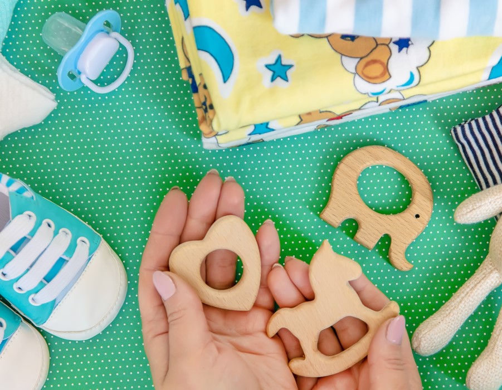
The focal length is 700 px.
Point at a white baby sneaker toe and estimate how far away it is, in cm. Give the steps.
Pixel: (90, 298)
Opposite edges: (62, 337), (118, 258)
Size in the image = √((118 - 62)² + (337 - 258)²) = 97 px
Physical size ≈ 6.0 cm
Distance from the camera = focal length · physical size / size in the image = 700 · 6.0 / 97 = 43.3 cm
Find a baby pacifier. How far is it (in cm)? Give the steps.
Pixel: (86, 48)
Opposite edges: (46, 22), (126, 76)
Size in the image = √((126 - 46)² + (76 - 22)²) = 97 px
Physical size ≈ 5.8 cm
Distance from the camera = focal length · physical size / size in the image = 700 · 5.8 / 97 = 41.9 cm
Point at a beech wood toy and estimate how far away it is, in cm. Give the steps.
Pixel: (329, 315)
Opposite edges: (312, 376), (345, 257)
Size in the image = √((345 - 312)² + (376 - 257)²) = 123 px
Physical size ≈ 7.2 cm
Distance from the camera = focal length · physical size / size in the image = 700 · 7.2 / 123 = 41.0 cm
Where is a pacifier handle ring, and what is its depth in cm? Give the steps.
Pixel: (123, 72)
Opposite edges: (97, 92), (130, 43)
Size in the image = √((130 - 97)² + (92 - 43)²) = 59 px
Physical size ≈ 3.7 cm
Distance from the camera = focal length · physical size / size in the image = 700 · 3.7 / 59 = 43.9 cm
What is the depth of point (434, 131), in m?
0.44
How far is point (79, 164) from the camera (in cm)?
44.4
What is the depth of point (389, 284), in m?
0.44
